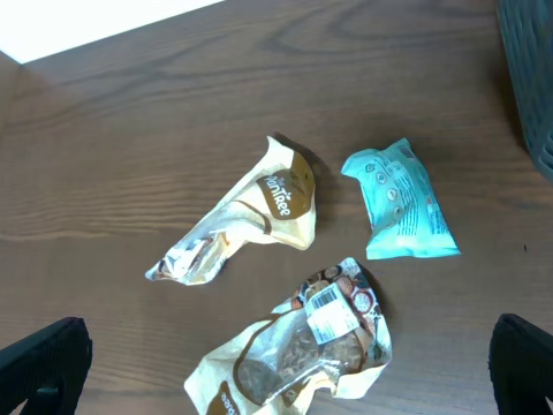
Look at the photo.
Now find how far point (228,318) is from point (373,374). I need it in centimeters. No need to be exact. Digits only.
17
Could you work out the distance between point (258,76) and point (163,25) in centimeters? No need to be exact. Digits only.
22
Guess how far point (75,151) is from the lens. I need it in centimeters. No need to be exact. Digits only.
57
